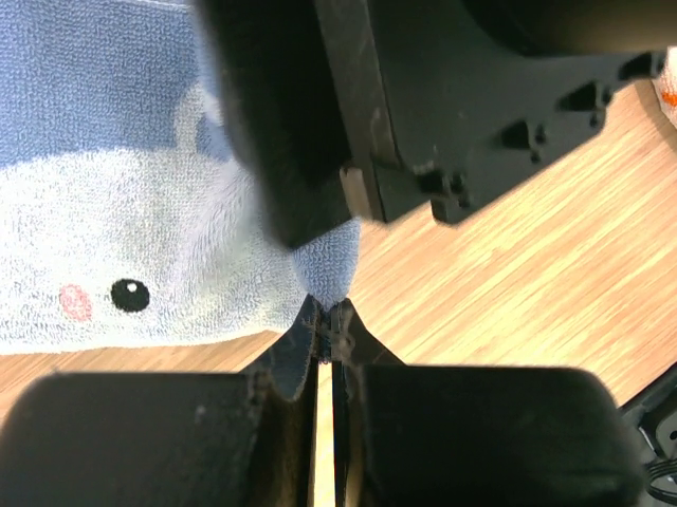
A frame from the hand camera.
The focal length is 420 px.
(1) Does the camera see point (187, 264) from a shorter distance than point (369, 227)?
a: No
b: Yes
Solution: b: Yes
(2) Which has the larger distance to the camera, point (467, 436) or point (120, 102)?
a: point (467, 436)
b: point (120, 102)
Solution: b: point (120, 102)
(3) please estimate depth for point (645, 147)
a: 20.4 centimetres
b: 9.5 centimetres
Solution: a: 20.4 centimetres
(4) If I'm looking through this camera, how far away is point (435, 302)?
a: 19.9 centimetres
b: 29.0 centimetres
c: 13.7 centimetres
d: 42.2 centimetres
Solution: a: 19.9 centimetres
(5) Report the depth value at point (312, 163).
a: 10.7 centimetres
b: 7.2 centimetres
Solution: b: 7.2 centimetres
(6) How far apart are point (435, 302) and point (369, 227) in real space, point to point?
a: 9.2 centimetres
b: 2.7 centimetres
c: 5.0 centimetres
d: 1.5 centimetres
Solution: c: 5.0 centimetres
